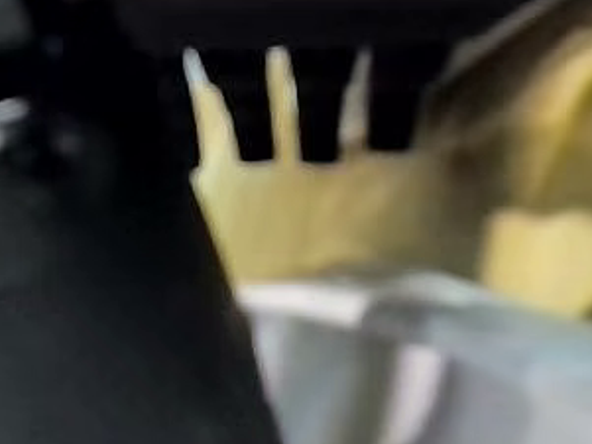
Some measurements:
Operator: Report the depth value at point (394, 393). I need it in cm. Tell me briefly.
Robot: Roughly 11 cm from the viewpoint.
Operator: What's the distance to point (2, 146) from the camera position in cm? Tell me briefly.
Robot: It's about 5 cm away.
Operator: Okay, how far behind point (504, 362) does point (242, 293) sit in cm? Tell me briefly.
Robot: It's 6 cm deeper.
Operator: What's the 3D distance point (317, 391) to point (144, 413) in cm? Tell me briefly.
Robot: Roughly 7 cm in a straight line.
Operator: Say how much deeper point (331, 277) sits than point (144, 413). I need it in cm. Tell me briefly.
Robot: Around 8 cm, I think.
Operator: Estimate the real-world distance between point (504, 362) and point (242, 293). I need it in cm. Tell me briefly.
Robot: They're about 8 cm apart.
